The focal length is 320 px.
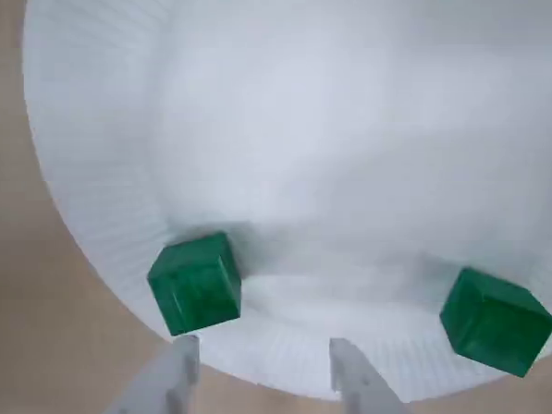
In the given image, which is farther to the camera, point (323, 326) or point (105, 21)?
point (323, 326)

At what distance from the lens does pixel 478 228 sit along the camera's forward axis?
108 mm

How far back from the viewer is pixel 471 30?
0.09 meters

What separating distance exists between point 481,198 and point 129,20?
0.11 metres

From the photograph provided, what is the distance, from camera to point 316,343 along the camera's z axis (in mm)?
119

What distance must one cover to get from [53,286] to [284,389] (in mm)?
97

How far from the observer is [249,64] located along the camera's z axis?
91mm

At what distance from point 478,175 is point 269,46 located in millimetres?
72

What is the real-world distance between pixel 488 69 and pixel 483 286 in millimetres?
62

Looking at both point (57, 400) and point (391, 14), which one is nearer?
point (391, 14)

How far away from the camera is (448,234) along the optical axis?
0.11 meters

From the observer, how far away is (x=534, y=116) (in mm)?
97

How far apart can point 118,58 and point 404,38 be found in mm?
76

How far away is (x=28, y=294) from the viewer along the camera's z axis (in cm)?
11.3

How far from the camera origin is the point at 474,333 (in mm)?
97

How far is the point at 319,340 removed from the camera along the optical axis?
11.9 centimetres

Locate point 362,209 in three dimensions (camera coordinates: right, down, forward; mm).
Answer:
(28, 1, 105)

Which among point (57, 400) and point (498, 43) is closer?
point (498, 43)

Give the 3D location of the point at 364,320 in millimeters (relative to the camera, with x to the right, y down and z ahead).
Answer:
(32, 42, 118)

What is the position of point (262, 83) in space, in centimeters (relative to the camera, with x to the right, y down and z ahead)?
(-0.4, -3.4, 9.2)

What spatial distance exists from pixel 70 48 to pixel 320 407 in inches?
6.11
